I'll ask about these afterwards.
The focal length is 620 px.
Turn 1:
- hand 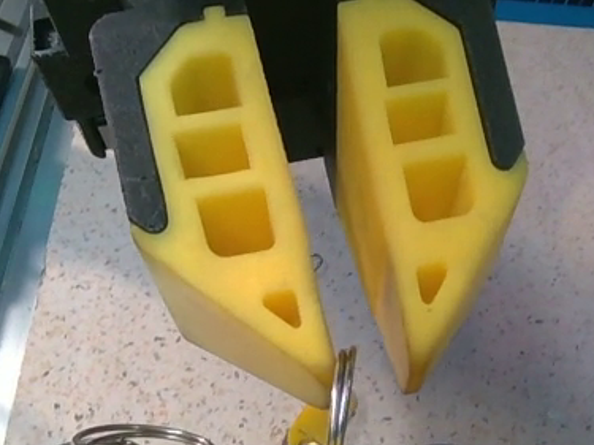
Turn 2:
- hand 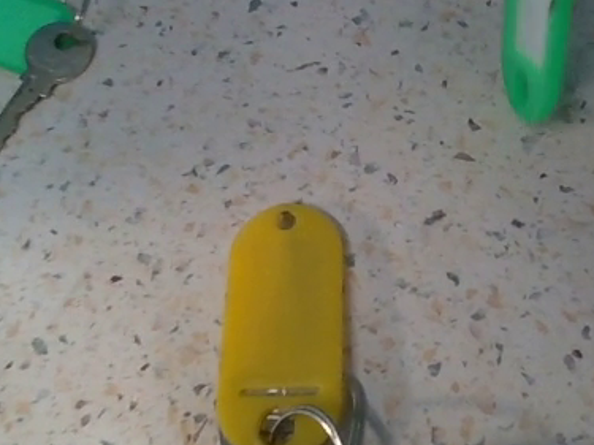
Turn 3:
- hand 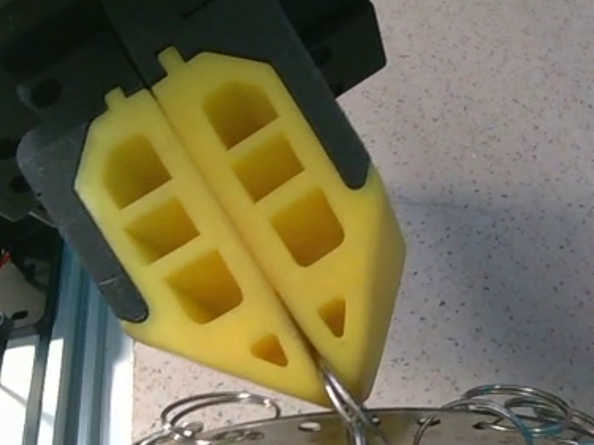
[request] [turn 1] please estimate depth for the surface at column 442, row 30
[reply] Around 107 mm.
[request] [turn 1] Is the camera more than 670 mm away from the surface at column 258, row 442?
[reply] No.
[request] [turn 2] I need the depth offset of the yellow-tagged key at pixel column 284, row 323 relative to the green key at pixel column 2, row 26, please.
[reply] Around -55 mm.
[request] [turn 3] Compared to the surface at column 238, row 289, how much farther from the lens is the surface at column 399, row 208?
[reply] Around 316 mm.
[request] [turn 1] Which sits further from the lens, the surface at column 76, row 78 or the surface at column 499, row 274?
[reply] The surface at column 499, row 274.
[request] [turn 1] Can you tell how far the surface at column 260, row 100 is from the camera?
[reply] Around 102 mm.
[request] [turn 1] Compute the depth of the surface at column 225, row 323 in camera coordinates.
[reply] Around 94 mm.
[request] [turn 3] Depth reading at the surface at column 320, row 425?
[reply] Around 112 mm.
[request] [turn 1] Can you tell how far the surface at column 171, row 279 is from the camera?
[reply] Around 95 mm.
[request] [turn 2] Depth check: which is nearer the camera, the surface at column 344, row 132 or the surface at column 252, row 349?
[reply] The surface at column 252, row 349.
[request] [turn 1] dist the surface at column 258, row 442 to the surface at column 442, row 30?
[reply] Around 241 mm.
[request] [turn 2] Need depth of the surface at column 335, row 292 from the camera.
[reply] Around 112 mm.
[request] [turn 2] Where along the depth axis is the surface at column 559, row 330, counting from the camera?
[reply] Around 102 mm.
